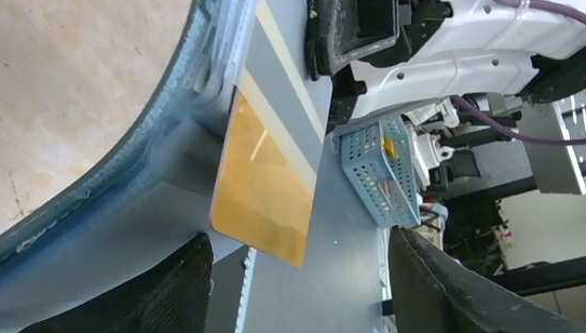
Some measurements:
- depth reading for pixel (275, 266): 51.9 centimetres
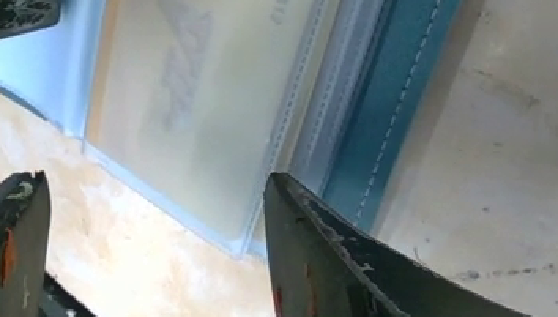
- depth reading for pixel (511, 191): 14.6 centimetres
